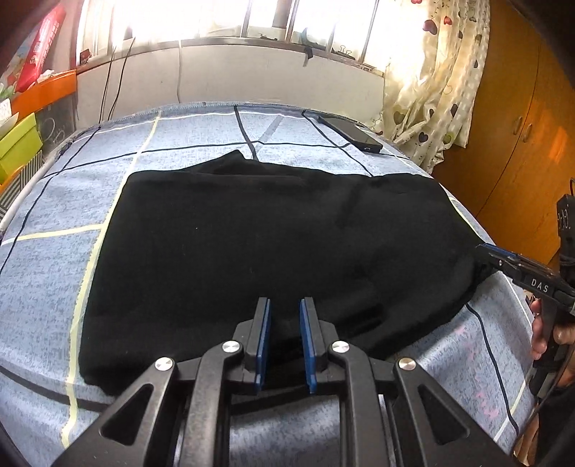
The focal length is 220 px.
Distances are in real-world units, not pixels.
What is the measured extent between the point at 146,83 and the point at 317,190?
623mm

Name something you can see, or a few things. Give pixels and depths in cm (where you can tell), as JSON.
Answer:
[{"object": "blue plaid bed cover", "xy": [187, 137], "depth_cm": 29.3}, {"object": "wooden wardrobe", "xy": [521, 137]}]

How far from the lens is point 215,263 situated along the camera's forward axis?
0.136 metres

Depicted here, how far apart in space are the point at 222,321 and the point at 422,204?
0.825 ft

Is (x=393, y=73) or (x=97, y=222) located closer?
(x=97, y=222)

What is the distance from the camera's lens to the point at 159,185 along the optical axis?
0.163 metres

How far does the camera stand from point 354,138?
36.8 centimetres

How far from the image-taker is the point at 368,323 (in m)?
0.124

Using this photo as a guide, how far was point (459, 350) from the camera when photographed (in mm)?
119

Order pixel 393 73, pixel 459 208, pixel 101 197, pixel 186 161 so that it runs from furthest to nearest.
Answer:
pixel 393 73, pixel 459 208, pixel 186 161, pixel 101 197

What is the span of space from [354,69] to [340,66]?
0.057 meters

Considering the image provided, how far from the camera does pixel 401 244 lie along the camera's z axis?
178 mm

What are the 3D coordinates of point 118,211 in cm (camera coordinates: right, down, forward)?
(-13.7, -3.0, 14.4)

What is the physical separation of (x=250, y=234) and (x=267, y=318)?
0.239 feet

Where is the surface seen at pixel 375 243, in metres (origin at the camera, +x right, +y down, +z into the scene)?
(0.077, -0.003, 0.174)

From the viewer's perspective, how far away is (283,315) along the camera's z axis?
12.1 cm

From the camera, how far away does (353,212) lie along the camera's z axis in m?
0.202
